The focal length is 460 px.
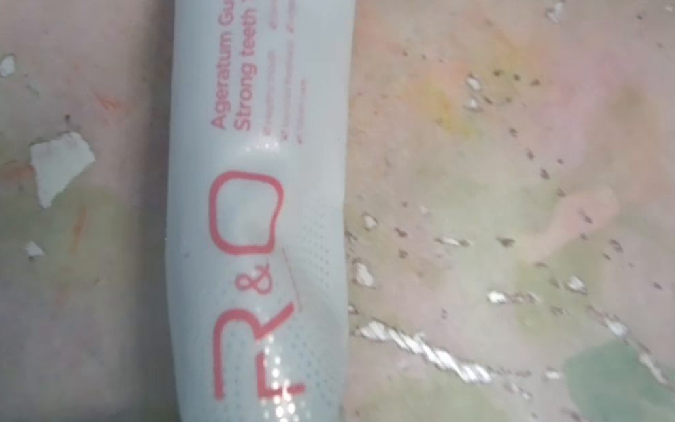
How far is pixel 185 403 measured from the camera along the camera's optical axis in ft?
0.267

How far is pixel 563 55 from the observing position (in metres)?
0.122

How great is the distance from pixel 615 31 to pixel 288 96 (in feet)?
0.291

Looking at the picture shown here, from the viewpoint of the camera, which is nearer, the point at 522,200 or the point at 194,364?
the point at 194,364

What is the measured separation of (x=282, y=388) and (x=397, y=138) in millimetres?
59

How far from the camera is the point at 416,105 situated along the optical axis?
0.370 ft

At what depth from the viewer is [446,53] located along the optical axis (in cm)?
11.5

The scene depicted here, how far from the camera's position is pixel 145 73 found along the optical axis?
3.90 inches

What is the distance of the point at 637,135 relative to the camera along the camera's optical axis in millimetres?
126

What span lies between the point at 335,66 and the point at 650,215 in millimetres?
84

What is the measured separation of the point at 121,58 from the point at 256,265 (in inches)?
2.22

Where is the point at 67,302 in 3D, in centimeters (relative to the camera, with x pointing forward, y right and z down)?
(9.3, -5.9, 1.9)

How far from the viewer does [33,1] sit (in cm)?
9.4

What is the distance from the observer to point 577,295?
0.392ft

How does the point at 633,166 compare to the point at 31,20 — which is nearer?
the point at 31,20

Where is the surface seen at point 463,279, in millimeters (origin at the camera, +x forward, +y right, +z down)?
(113, 27, 14)

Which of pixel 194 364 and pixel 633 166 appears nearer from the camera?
pixel 194 364

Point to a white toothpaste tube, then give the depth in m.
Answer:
(262, 75), 0.093 m
